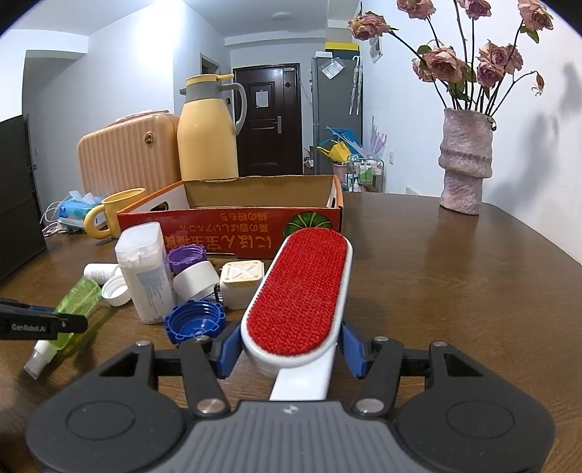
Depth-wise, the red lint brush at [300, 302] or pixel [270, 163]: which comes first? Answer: the red lint brush at [300, 302]
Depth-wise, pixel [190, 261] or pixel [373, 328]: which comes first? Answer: pixel [373, 328]
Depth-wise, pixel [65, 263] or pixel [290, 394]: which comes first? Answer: pixel [290, 394]
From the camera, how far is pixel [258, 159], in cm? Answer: approximately 448.3 cm
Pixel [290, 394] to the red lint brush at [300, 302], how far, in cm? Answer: approximately 5.3 cm
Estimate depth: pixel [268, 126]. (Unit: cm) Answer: approximately 422.3 cm
